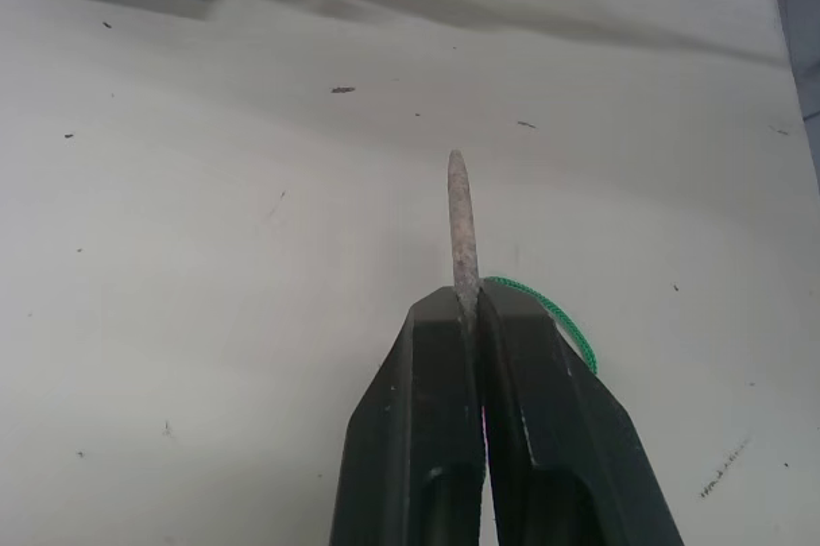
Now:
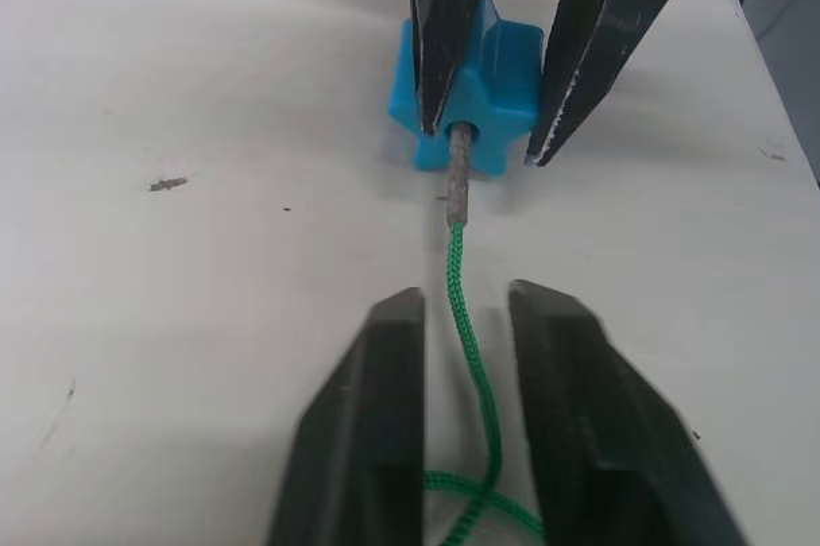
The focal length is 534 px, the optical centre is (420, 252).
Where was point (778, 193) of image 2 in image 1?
[776, 156]
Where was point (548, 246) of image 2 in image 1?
[587, 163]
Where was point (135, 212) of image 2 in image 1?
[316, 108]
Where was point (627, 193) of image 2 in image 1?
[653, 138]
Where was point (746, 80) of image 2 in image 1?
[770, 74]
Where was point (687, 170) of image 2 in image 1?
[704, 130]
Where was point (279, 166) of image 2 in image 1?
[409, 92]
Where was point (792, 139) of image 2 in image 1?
[799, 120]
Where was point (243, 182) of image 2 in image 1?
[385, 98]
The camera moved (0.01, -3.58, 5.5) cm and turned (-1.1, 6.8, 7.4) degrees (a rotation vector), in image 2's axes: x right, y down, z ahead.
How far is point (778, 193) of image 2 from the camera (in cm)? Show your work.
Match in image 1: (776, 156)
Lens distortion: small
Without the rotation = (776, 156) rotated by (1.1, -6.8, -7.4) degrees = (678, 114)
Disparity in x = 678 - 778 = -100 px
Pixels from centre = 678 - 420 = 258 px
Depth = (focal length * move right - pixels from centre * move ahead) / disparity = (534 * 0.01 - 258 * 5.5) / (-100) = (5.34 - 1419) / (-100) = -1413.66 / (-100) = 14.1 cm
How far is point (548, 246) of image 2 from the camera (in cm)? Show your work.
Match in image 1: (587, 163)
Lens distortion: small
Without the rotation = (587, 163) rotated by (1.1, -6.8, -7.4) degrees = (507, 139)
Disparity in y = 139 - 246 = -107 px
Pixels from centre = 139 - 252 = -113 px
Depth = (focal length * move down - pixels from centre * move ahead) / disparity = (534 * (-3.58) - (-113) * 5.5) / (-107) = (-1911.72 - (-621.5)) / (-107) = -1290.22 / (-107) = 12.1 cm
